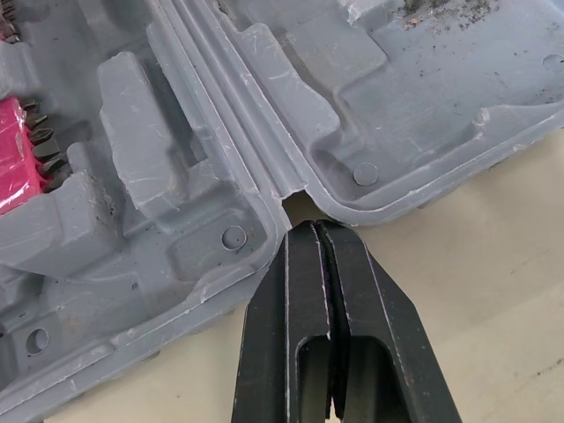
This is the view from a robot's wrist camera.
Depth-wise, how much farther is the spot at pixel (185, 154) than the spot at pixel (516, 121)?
It's 2.5 centimetres farther away.
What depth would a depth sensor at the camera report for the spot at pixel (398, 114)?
Estimated at 11.0 centimetres.
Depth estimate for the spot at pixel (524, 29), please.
The camera is 11.0 centimetres from the spot at pixel (524, 29).
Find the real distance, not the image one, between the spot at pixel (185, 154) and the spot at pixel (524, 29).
About 11.6 centimetres apart.
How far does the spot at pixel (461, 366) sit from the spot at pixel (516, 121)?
They're about 6.7 centimetres apart.
